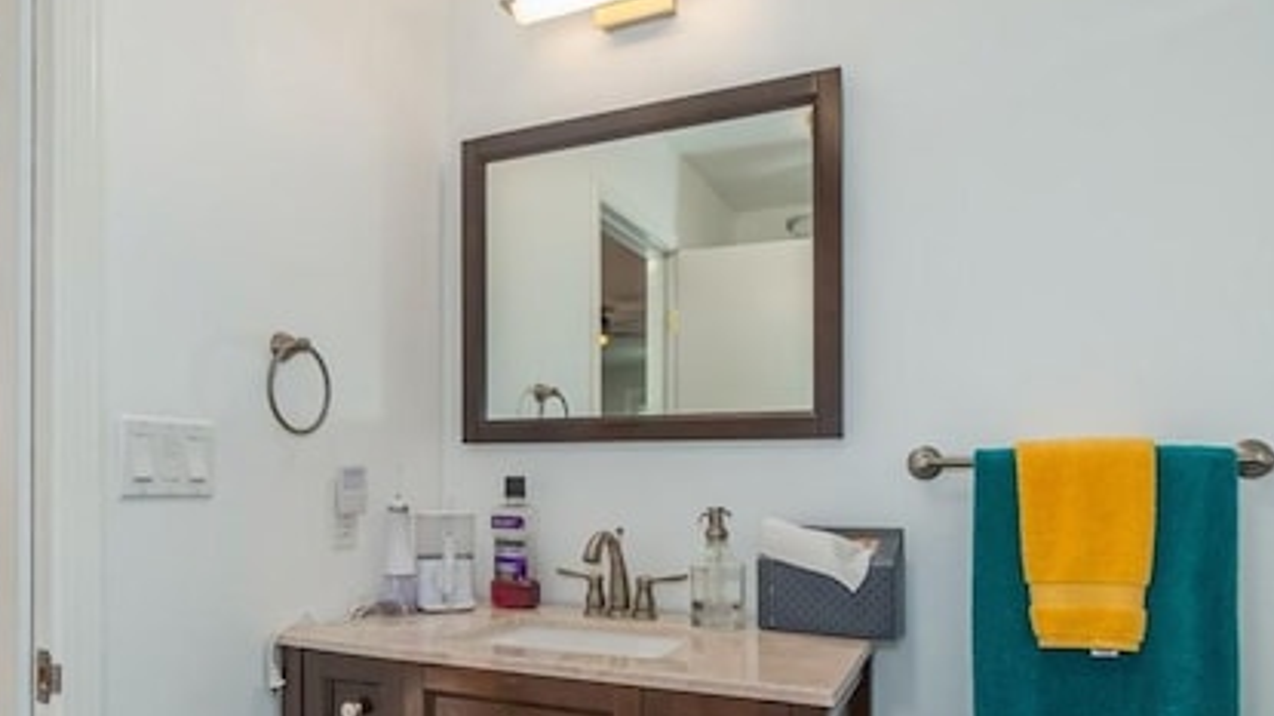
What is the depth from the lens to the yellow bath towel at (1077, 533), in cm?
127.7
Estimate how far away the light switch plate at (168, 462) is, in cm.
126.2
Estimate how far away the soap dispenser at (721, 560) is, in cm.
159.8
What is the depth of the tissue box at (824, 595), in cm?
147.0
